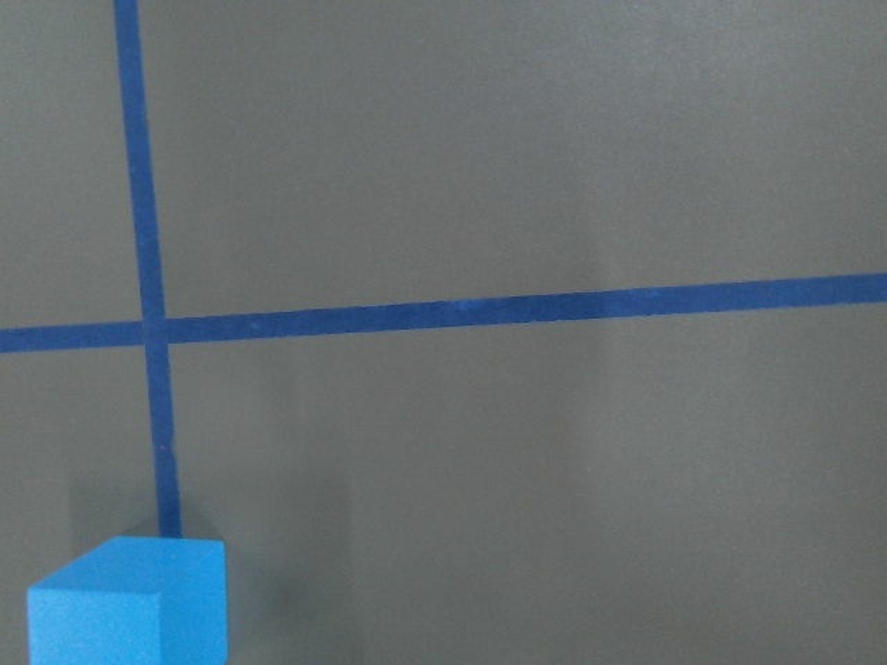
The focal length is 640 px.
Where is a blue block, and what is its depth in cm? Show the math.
Position in the image: (140, 601)
Edge pixels: (28, 600), (225, 600)
Span in the image = 225 - 28 = 197 px
Real span ≈ 6.8 cm
Distance = focal length * real span / span in the image = 640 * 6.8 / 197 = 22.1 cm
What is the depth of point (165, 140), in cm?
25.3
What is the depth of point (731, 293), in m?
0.228
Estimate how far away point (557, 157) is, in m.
0.233
